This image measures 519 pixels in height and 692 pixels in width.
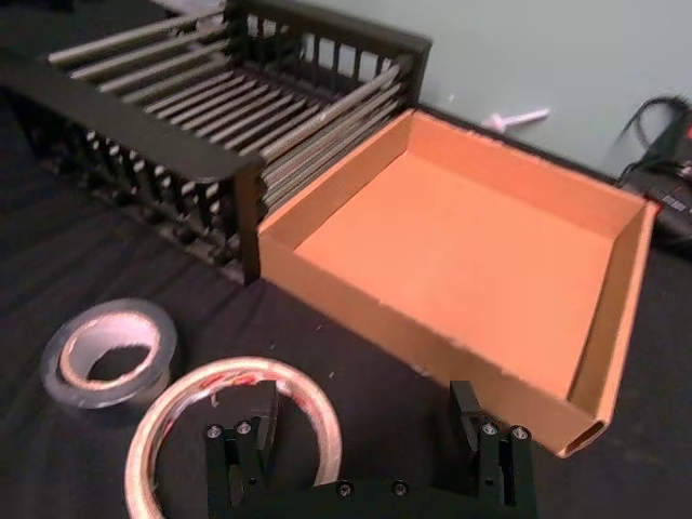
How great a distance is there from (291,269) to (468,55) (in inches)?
12.53

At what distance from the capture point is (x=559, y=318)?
27.0cm

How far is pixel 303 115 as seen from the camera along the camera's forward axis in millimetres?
399

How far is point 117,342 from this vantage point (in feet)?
0.745

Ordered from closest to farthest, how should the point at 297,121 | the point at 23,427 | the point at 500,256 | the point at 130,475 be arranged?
the point at 130,475 < the point at 23,427 < the point at 500,256 < the point at 297,121

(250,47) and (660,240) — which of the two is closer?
(660,240)

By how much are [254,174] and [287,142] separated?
1.36 inches

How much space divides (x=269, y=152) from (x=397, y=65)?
16.1 cm

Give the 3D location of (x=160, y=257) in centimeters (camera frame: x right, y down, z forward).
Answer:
(-12.3, -0.5, 27.9)

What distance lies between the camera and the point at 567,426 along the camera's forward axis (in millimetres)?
195

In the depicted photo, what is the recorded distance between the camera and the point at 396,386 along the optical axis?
0.750ft

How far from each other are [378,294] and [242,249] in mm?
89

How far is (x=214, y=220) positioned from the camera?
0.919ft

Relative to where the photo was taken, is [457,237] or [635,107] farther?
[635,107]

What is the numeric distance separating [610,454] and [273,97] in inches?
15.51

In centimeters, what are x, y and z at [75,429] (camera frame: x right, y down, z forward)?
(-12.8, 7.7, 19.8)

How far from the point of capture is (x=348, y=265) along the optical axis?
287 mm

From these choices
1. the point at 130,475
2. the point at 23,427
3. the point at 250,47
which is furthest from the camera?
the point at 250,47

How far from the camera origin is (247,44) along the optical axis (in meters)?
0.440

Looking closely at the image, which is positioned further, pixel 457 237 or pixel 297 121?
pixel 297 121

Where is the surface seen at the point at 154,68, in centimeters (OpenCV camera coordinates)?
(-17.0, -17.3, 37.0)

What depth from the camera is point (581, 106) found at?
0.393m

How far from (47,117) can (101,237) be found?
0.106 m
